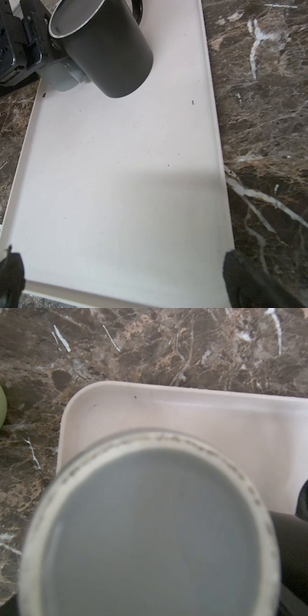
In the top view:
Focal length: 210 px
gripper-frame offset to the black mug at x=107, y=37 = 1.4 cm left, 8.4 cm up, 16.0 cm forward
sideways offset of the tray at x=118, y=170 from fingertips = 0.6 cm left
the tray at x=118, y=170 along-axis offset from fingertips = 12.9 cm
